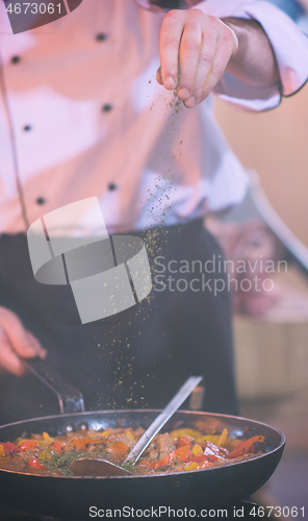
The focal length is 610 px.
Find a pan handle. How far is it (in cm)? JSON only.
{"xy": [56, 386], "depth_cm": 80.1}
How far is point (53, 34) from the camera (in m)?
0.834
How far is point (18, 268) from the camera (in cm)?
82.4
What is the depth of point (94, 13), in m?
0.832
